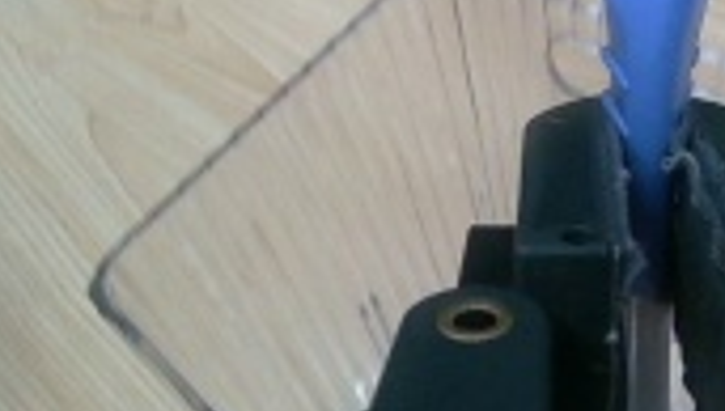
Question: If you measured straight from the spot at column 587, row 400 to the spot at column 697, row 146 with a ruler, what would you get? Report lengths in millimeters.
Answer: 30 mm

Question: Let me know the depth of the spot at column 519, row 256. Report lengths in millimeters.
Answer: 76 mm

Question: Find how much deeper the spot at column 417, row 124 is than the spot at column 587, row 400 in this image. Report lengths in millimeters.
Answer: 116 mm

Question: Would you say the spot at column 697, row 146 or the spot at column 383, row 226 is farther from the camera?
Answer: The spot at column 383, row 226

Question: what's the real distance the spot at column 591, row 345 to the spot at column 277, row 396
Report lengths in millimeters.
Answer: 130 mm

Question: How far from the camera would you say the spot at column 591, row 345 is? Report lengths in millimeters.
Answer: 76 mm

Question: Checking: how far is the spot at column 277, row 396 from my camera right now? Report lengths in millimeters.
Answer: 198 mm

